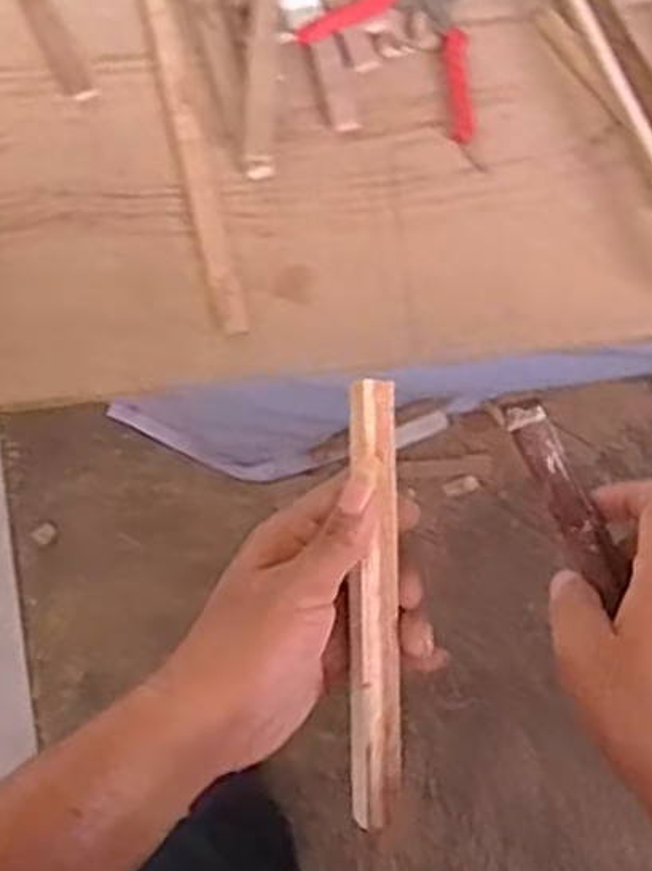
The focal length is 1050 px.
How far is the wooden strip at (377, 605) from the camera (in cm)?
49.1
